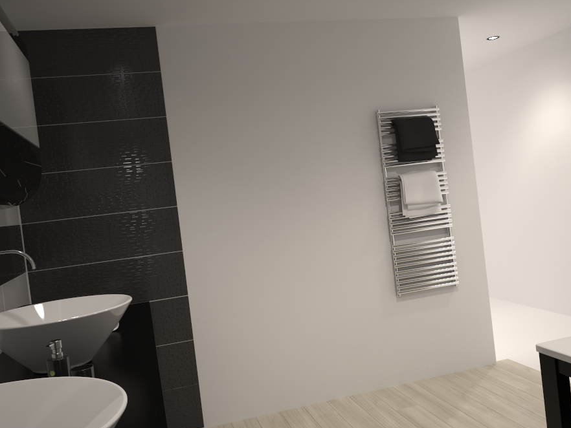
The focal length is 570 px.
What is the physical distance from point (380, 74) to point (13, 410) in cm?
328

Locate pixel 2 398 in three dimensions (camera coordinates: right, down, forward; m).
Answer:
(-0.59, 0.39, 1.22)

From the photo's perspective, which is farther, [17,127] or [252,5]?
[252,5]

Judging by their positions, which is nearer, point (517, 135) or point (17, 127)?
point (17, 127)

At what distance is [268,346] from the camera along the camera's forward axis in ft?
12.2

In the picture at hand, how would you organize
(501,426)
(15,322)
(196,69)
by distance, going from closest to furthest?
(15,322)
(501,426)
(196,69)

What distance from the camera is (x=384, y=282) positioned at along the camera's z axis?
155 inches

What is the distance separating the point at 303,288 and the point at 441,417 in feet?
3.76

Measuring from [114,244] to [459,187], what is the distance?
7.80 feet

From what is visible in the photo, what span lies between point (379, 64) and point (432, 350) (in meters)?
2.03

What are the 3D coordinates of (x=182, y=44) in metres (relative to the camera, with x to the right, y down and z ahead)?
(-0.64, -1.06, 3.59)

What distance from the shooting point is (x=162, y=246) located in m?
3.56

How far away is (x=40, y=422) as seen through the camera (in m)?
1.18

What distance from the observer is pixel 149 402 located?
166 centimetres

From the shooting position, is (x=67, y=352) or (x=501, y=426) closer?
(x=67, y=352)

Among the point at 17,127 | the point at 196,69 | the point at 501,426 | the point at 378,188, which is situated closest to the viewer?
the point at 17,127

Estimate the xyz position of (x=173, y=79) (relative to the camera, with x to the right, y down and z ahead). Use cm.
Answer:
(-70, -84, 358)

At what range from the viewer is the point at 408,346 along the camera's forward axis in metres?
3.98

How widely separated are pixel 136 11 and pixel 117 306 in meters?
1.89

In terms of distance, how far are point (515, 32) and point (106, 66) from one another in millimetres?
3308

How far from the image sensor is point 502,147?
584 centimetres

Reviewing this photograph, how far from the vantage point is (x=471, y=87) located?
6227 mm

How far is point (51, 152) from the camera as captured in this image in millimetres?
3401
